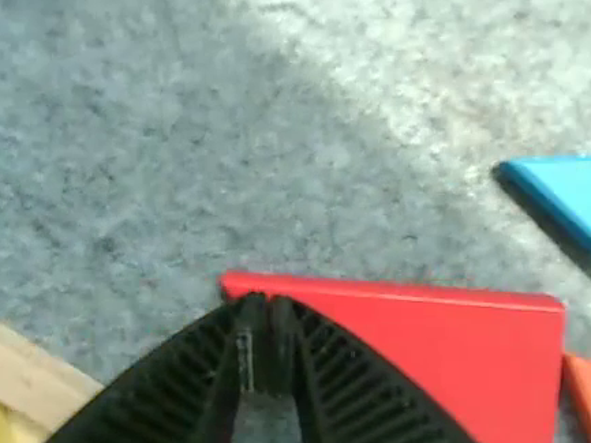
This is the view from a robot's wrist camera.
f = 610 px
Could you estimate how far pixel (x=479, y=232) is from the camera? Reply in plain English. 0.132 metres or so.
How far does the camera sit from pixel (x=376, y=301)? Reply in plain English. I'd say 0.118 metres.
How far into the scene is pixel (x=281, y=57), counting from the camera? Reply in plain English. The camera is 0.127 metres from pixel (x=281, y=57).
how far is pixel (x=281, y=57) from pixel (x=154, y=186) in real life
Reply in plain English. ~0.038 metres
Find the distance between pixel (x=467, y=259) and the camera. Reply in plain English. About 0.132 metres.
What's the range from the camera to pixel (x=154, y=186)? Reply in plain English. 0.129 metres, roughly.
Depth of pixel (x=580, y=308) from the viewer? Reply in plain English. It's roughly 0.134 metres from the lens.
